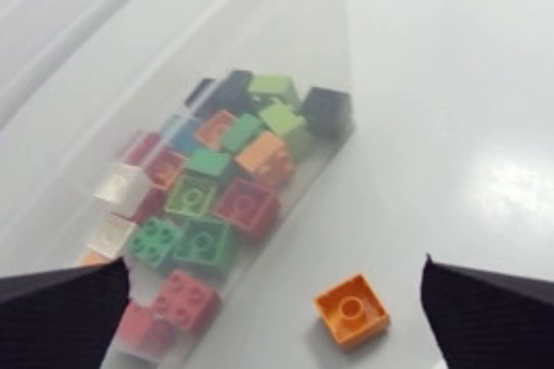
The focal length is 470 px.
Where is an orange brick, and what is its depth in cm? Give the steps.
Location: (351, 311)
Edge pixels: (324, 328), (379, 298)
Size in pixels = sqrt((379 - 324)^2 + (328 - 298)^2) = 63 px
True size: about 3.5 cm
Distance from the camera = focal length * true size / size in pixels = 470 * 3.5 / 63 = 26.1 cm
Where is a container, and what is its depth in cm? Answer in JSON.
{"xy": [44, 42], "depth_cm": 29.0}
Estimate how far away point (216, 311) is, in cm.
28.4
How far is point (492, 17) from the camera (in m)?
0.386
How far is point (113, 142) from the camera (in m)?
0.155
